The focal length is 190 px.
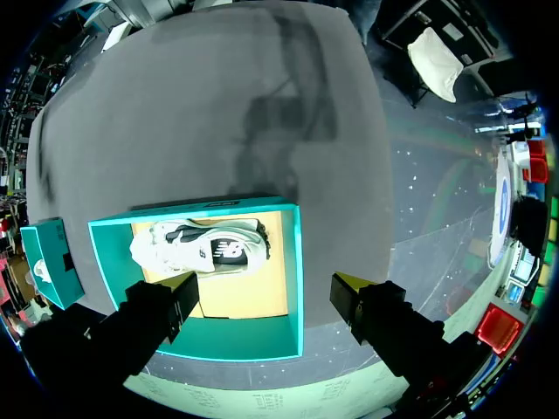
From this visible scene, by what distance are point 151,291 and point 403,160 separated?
1.580 metres

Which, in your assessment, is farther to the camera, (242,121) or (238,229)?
(242,121)

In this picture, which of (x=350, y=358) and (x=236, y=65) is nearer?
(x=236, y=65)

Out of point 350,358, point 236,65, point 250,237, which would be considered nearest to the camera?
point 250,237

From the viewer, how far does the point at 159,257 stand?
0.906 ft

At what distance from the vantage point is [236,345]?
1.003ft

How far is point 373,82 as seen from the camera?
349mm

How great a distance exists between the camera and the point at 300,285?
25.0cm

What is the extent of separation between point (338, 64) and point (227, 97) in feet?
0.951

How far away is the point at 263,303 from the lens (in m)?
0.393

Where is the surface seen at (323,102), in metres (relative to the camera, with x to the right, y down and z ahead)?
(0.112, -0.235, 0.350)

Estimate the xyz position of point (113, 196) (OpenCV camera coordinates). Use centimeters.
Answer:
(-40.0, -3.0, 33.7)

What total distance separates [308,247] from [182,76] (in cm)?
49.6

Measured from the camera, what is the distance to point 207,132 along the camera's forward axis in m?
0.341

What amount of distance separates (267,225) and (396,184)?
4.098ft

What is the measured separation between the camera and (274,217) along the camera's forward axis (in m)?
0.372

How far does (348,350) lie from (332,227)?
1.735 metres

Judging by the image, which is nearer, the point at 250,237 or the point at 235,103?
the point at 250,237

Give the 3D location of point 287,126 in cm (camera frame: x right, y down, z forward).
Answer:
(3.1, -17.0, 35.2)

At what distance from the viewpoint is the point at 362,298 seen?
7.3cm

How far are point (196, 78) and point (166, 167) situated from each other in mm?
218

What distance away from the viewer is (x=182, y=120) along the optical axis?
13.06 inches

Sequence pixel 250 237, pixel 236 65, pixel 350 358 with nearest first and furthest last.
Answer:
pixel 250 237
pixel 236 65
pixel 350 358
